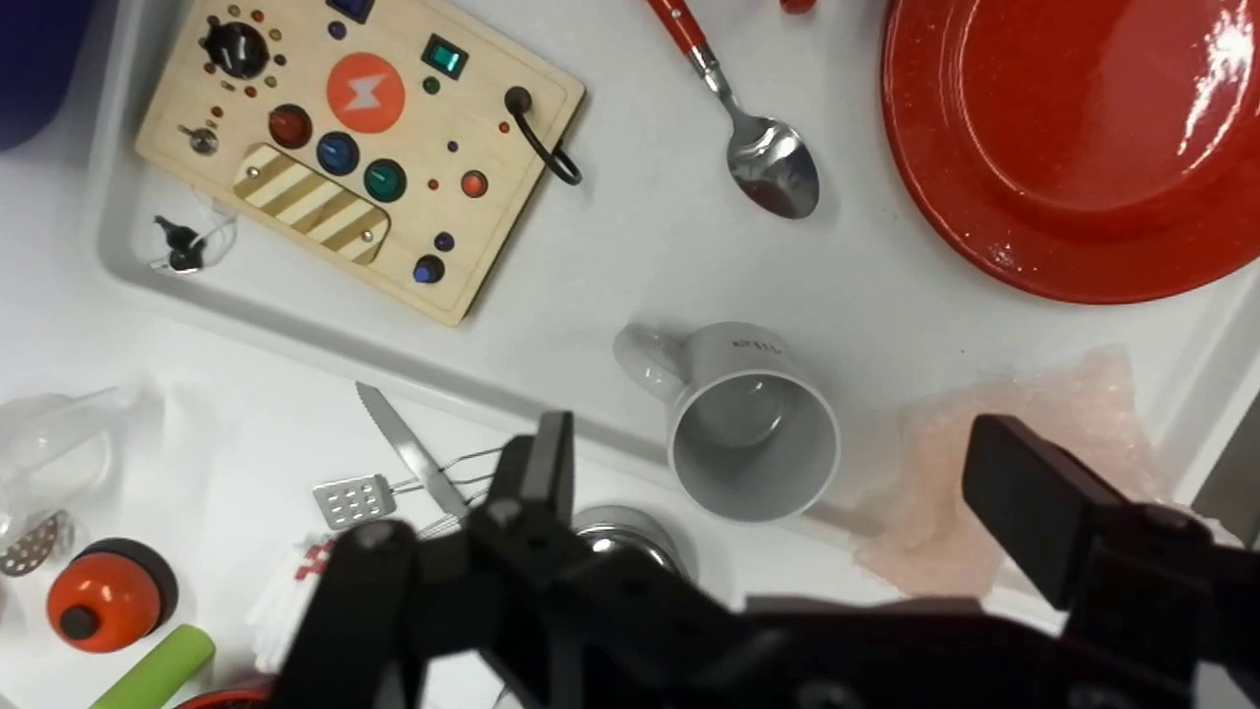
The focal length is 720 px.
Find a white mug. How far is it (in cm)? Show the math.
Pixel: (754, 426)
Edges: (698, 331), (790, 515)
Size in pixels = √((790 − 698)² + (515 − 331)²) = 206 px
Actual size ≈ 11.4 cm
Distance from the camera = focal length × actual size / size in pixels = 720 × 11.4 / 206 = 39.8 cm
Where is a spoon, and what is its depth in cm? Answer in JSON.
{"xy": [772, 165], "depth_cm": 38.9}
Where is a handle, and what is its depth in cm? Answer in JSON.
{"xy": [645, 351], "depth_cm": 38.0}
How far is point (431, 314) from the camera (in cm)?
39.9
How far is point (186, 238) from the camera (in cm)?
41.3
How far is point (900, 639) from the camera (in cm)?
9.2
